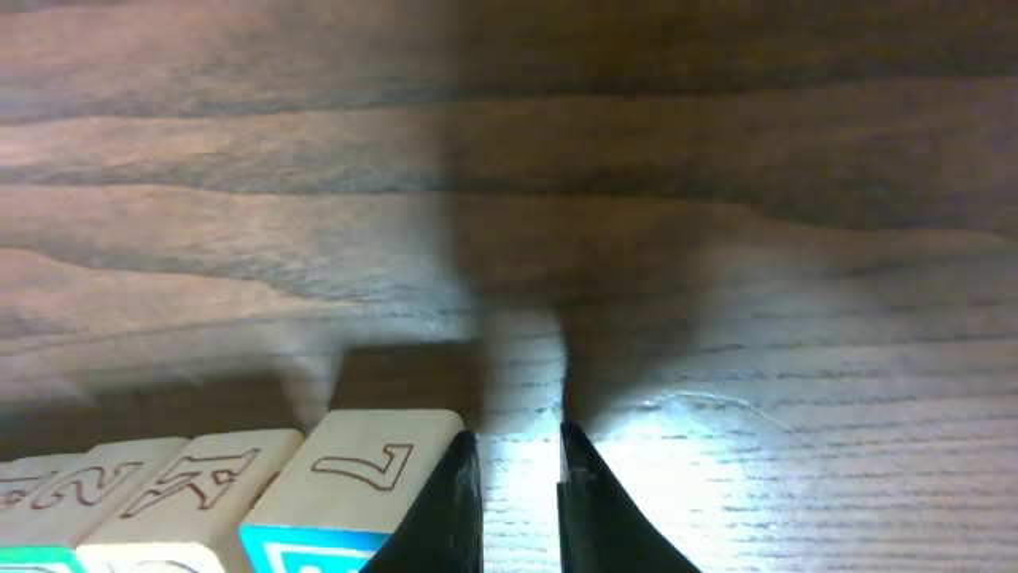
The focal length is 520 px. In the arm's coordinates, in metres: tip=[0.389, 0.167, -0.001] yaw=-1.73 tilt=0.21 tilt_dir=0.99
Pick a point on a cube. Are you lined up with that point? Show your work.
Cube: pixel (48, 524)
Going straight down, the gripper lands at: (510, 445)
Gap right in the image: about -0.086 m
Gap up in the image: about -0.013 m
Image right, in the arm's axes = (cos(yaw), sin(yaw)) = (cos(-1.73), sin(-1.73)) = (-0.159, -0.987)
Image up, in the arm's axes = (-sin(yaw), cos(yaw)) = (0.987, -0.159)
Move = gap right * image right + gap up * image up = -0.086 * (-0.159, -0.987) + (-0.013) * (0.987, -0.159) = (0.001, 0.087) m
Goal = tip + move = (0.389, 0.167) + (0.001, 0.087) = (0.390, 0.254) m
Distance to move = sqrt(0.001^2 + 0.087^2) = 0.087 m
Lined up (within 0.02 m)? 0.087 >= 0.02, so no
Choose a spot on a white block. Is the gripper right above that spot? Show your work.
White block: pixel (175, 524)
Going straight down, the gripper lands at: (510, 445)
Gap right in the image: about -0.055 m
Gap up in the image: about -0.006 m
Image right, in the arm's axes = (cos(yaw), sin(yaw)) = (cos(-1.73), sin(-1.73)) = (-0.159, -0.987)
Image up, in the arm's axes = (-sin(yaw), cos(yaw)) = (0.987, -0.159)
Move = gap right * image right + gap up * image up = -0.055 * (-0.159, -0.987) + (-0.006) * (0.987, -0.159) = (0.003, 0.055) m
Goal = tip + move = (0.389, 0.167) + (0.003, 0.055) = (0.392, 0.222) m
Distance to move = sqrt(0.003^2 + 0.055^2) = 0.055 m
Lined up (within 0.02 m)? 0.055 >= 0.02, so no
